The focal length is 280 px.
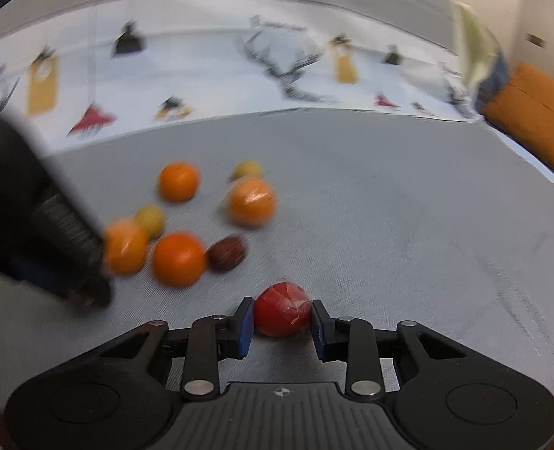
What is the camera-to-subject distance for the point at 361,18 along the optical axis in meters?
0.512

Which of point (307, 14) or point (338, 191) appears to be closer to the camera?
point (338, 191)

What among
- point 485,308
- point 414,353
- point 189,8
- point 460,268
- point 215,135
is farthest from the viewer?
point 189,8

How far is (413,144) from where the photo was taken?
1.337 feet

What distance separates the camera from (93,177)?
251 mm

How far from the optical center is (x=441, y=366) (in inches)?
2.23

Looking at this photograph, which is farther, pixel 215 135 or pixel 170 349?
pixel 215 135

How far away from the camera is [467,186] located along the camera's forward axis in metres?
0.326

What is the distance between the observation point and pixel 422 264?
199 millimetres

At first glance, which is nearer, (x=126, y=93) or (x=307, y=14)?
(x=126, y=93)

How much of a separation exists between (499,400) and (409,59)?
805mm

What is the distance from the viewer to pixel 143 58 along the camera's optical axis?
379mm

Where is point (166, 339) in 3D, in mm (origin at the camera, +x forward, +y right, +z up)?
(83, -37, -37)

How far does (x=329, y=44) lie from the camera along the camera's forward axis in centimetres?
51.4

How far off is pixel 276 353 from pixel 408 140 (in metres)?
0.414

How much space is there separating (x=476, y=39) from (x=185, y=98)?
1.011 m

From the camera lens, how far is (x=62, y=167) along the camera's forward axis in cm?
26.2

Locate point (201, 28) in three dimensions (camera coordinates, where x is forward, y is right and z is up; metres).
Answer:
(0.401, -0.136, 0.351)

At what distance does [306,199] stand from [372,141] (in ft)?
0.656

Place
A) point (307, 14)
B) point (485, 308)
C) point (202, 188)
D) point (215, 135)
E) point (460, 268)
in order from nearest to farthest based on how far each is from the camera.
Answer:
point (485, 308) < point (460, 268) < point (202, 188) < point (215, 135) < point (307, 14)

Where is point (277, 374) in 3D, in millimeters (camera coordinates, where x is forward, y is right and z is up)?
(127, 0, -74)

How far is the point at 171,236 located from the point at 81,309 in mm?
77

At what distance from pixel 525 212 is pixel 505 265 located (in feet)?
0.623
